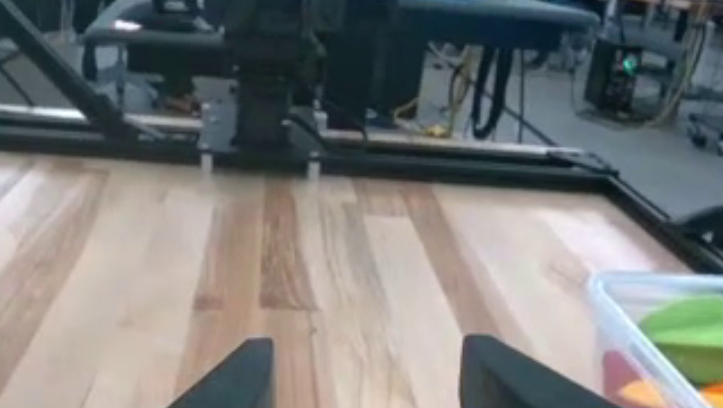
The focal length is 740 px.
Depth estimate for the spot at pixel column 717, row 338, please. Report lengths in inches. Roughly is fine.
15 inches
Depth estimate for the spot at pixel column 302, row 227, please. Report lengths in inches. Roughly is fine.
24 inches
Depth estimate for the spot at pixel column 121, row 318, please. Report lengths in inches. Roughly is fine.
17 inches
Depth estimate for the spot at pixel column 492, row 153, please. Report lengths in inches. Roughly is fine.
33 inches
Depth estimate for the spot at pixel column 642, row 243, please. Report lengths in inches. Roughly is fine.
27 inches
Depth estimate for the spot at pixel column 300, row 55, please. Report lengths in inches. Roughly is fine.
28 inches
